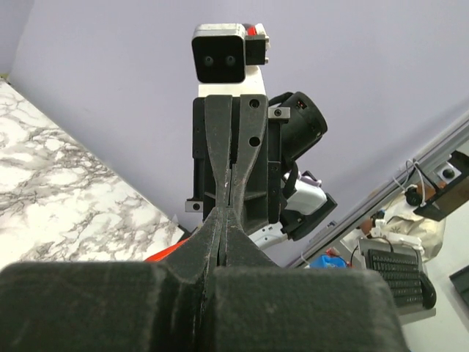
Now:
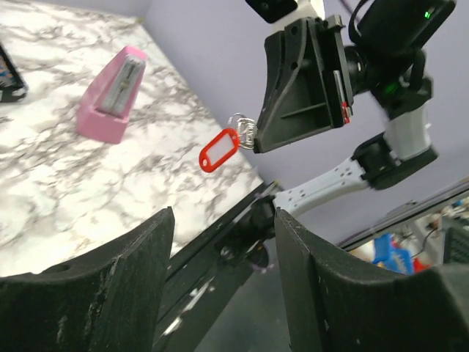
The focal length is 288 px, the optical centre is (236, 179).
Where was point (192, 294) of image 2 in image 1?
out of view
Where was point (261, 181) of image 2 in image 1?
[182, 232]
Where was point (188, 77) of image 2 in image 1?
[77, 133]
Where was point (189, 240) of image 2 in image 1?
hidden
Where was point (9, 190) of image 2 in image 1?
out of view
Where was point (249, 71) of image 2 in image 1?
[145, 119]
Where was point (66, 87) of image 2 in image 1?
out of view
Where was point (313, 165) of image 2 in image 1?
hidden
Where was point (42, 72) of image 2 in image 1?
out of view
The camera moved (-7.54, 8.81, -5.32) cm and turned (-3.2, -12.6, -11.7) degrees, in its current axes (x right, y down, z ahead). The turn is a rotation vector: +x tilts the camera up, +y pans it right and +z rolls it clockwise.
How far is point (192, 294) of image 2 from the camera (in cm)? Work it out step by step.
In image 1: out of view, so can't triangulate
Depth ≈ 56.8 cm
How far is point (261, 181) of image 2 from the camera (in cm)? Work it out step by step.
In image 1: (182, 232)
Lens distortion: small
With the camera's turn undone = (182, 232) rotated by (3.2, 12.6, 11.7) degrees = (238, 209)
Parallax in y = 209 − 181 = 28 px
Pixels from centre = 209 − 179 = 30 px
Depth = (focal length × move down − pixels from centre × move ahead) / parallax = (288 × 8.81 − 30 × (-5.32)) / 28 = (2537.28 − (-159.6)) / 28 = 2696.88 / 28 = 96.3 cm
